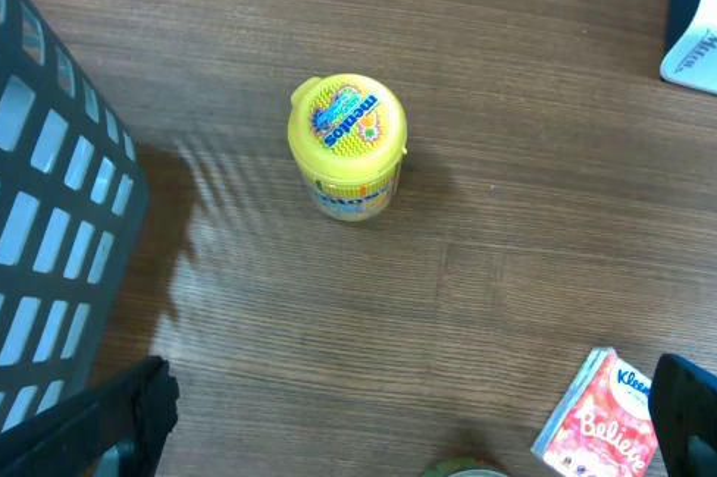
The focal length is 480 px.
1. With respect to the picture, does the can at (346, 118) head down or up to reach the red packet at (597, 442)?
down
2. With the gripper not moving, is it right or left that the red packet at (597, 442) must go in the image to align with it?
left
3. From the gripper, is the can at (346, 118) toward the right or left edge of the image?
left
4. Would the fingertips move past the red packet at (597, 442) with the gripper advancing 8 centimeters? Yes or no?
no
